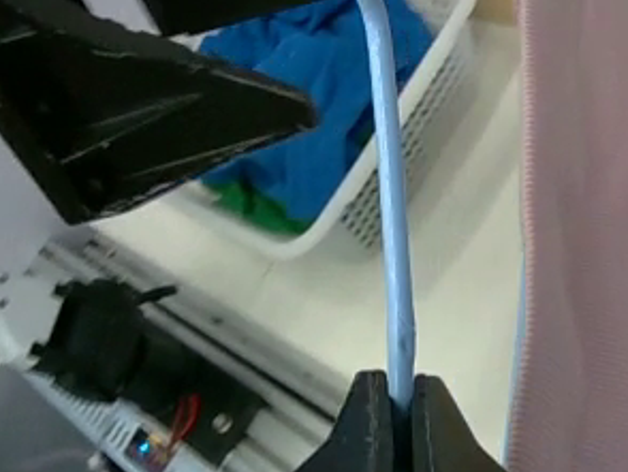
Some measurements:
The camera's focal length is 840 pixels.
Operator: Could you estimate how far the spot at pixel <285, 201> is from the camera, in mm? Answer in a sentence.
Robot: Along the camera's viewing axis, the spot at pixel <285, 201> is 644 mm out.
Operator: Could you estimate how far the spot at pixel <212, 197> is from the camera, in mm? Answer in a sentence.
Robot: Along the camera's viewing axis, the spot at pixel <212, 197> is 710 mm out.
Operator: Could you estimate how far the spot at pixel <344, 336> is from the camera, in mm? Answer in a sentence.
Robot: Along the camera's viewing axis, the spot at pixel <344, 336> is 669 mm out.
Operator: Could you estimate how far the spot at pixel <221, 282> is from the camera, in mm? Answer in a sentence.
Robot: Along the camera's viewing axis, the spot at pixel <221, 282> is 784 mm out.
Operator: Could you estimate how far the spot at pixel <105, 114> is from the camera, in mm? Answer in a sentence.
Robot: Along the camera's viewing axis, the spot at pixel <105, 114> is 269 mm out.
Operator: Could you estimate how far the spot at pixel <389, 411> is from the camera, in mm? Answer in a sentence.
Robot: Along the camera's viewing axis, the spot at pixel <389, 411> is 120 mm out.
